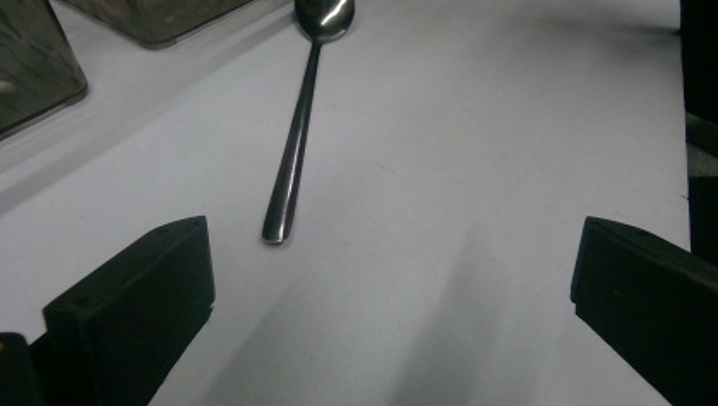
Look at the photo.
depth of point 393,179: 0.163 meters.
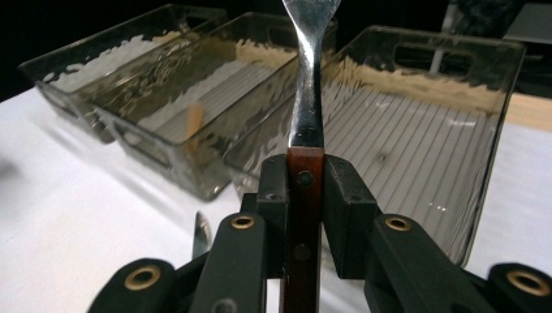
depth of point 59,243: 0.260 meters.
